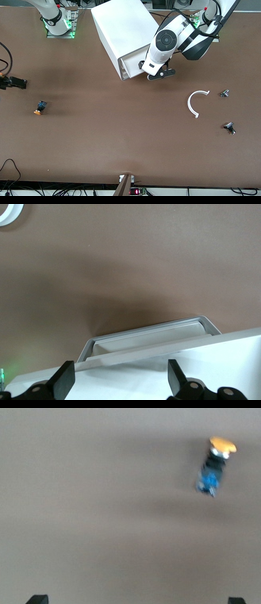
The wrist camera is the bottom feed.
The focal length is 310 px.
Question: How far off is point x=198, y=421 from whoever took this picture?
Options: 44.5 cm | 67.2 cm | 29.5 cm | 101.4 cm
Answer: 44.5 cm

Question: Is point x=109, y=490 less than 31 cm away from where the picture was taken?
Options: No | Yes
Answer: No

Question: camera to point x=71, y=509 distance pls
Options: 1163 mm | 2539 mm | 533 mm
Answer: 533 mm

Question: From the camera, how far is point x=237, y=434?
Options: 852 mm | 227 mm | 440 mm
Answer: 440 mm

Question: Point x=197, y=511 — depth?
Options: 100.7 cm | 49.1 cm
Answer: 49.1 cm

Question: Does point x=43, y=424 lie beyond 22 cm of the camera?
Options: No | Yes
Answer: Yes

